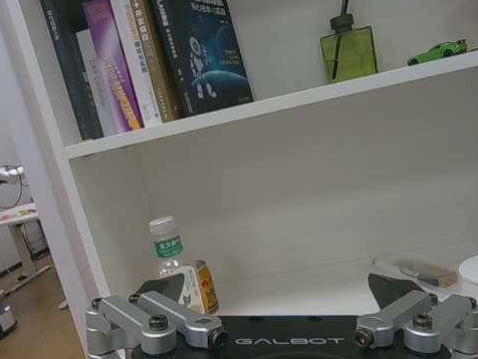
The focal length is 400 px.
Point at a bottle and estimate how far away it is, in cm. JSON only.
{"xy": [347, 49], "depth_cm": 67.6}
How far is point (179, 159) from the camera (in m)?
0.78
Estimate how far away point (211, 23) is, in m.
0.65
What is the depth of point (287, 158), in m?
0.76
